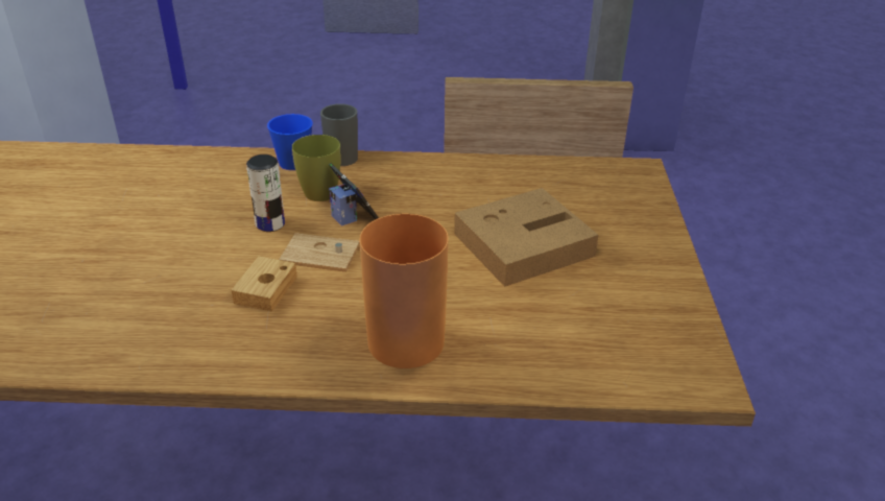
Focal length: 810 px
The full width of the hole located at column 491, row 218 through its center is 28 mm.
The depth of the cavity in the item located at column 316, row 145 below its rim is 100 mm.
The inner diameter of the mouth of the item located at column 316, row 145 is 86 mm.
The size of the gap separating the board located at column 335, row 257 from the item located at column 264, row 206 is 35 mm.
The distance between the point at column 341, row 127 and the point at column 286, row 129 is 132 mm.
